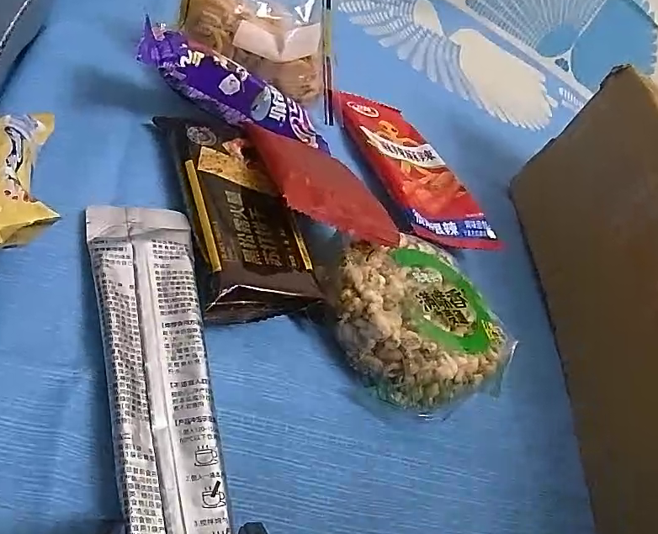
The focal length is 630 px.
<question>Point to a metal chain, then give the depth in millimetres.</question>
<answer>I can't spot any metal chain.</answer>
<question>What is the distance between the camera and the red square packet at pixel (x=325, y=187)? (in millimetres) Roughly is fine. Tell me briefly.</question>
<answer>The red square packet at pixel (x=325, y=187) lies at roughly 255 millimetres from the camera.</answer>
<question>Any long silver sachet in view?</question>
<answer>Yes</answer>
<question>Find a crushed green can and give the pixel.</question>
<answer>I'd need a view that shows the crushed green can, and this one doesn't.</answer>
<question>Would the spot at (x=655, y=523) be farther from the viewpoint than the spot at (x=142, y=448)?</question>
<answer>Yes</answer>
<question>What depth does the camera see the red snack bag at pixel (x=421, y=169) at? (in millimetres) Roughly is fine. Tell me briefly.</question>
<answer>Along the camera's viewing axis, the red snack bag at pixel (x=421, y=169) is 360 millimetres out.</answer>
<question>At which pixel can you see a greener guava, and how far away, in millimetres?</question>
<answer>I can't answer that: there isn't a greener guava in the photo.</answer>
